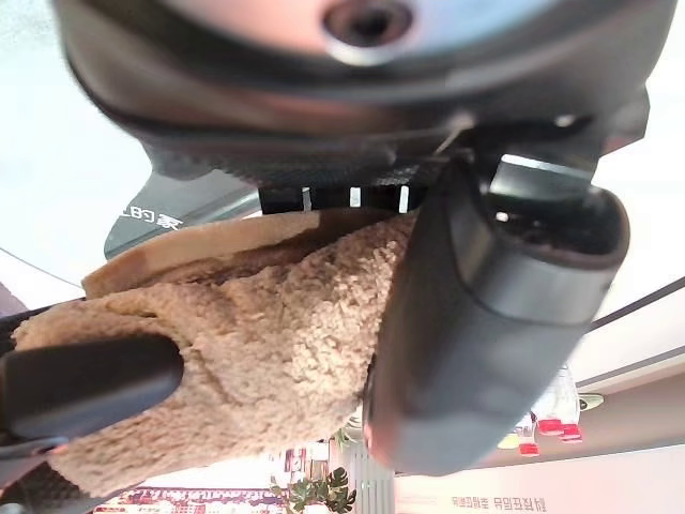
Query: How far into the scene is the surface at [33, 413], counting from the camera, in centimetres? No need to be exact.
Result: Close to 9 cm.
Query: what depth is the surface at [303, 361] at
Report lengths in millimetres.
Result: About 82 mm from the camera.
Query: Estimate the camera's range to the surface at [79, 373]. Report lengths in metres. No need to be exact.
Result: Close to 0.11 m.
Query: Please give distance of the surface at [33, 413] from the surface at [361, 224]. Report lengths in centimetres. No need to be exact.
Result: It comes to 11 cm.
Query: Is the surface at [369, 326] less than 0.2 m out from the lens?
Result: Yes
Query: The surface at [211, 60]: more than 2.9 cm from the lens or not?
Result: Yes
